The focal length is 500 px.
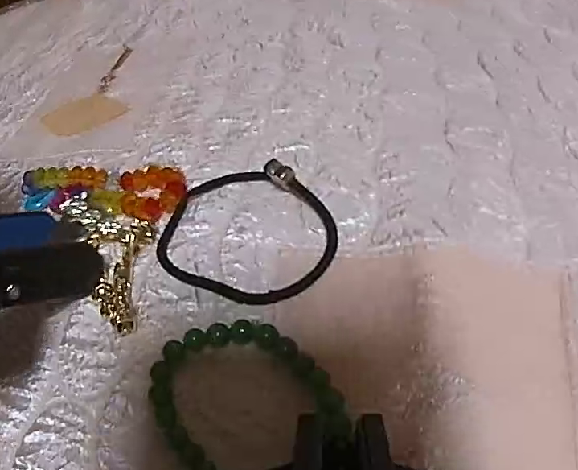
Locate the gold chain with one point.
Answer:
[116, 292]

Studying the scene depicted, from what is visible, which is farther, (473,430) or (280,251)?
(280,251)

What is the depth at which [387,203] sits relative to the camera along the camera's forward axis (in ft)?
0.586

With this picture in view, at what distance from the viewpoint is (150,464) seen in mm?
125

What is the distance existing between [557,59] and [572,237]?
0.145 meters

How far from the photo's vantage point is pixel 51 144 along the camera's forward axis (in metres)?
0.260

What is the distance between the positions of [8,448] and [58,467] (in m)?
0.024

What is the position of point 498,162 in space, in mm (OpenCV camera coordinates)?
(84, -32, 186)

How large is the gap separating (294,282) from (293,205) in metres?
0.037

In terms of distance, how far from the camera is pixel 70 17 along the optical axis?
17.62 inches

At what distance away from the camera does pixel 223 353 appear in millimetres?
146

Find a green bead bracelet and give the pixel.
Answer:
(193, 389)

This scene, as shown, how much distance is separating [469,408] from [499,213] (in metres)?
0.077

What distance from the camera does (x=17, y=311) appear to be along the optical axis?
0.175 meters

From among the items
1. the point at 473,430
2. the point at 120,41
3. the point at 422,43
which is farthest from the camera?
the point at 120,41

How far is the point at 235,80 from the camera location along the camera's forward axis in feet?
0.869

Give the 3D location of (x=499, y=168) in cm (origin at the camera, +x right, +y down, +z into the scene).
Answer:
(8.3, -2.8, 18.3)

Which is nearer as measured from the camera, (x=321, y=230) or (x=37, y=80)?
(x=321, y=230)

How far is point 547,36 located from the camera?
0.861 feet
